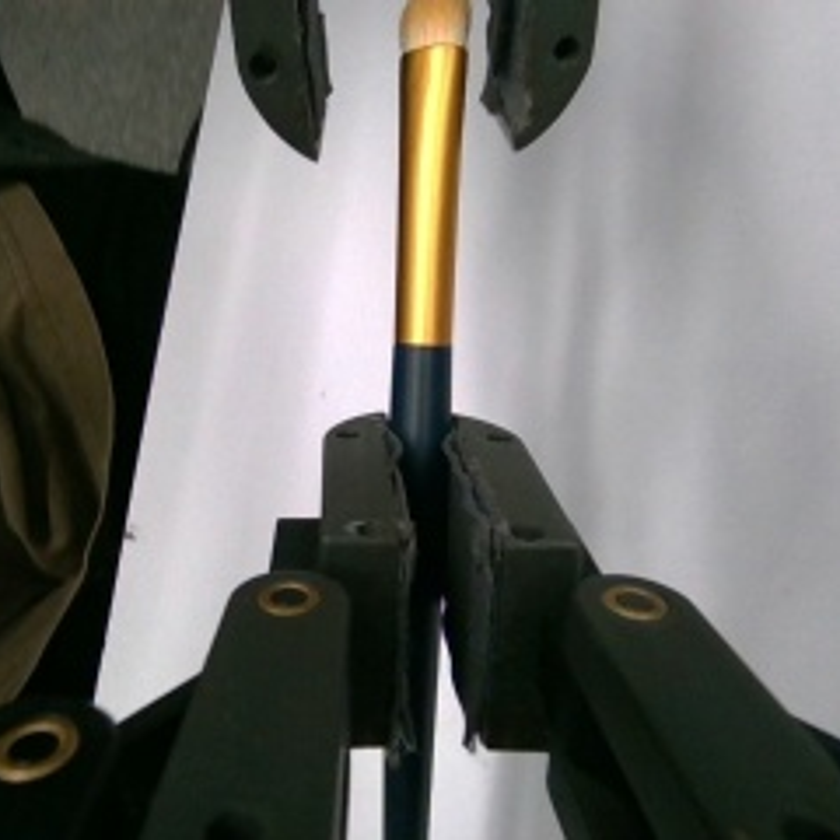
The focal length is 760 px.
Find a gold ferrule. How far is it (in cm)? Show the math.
Pixel: (435, 64)
Edge pixels: (422, 345), (434, 48)
Apparent span = sqrt((434 - 422)^2 + (345 - 48)^2) = 297 px
Real span: about 3.1 cm
Distance from the camera = focal length * real span / apparent span = 760 * 3.1 / 297 = 7.9 cm
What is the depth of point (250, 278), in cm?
20.3
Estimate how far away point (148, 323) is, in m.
0.305
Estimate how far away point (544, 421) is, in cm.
18.1
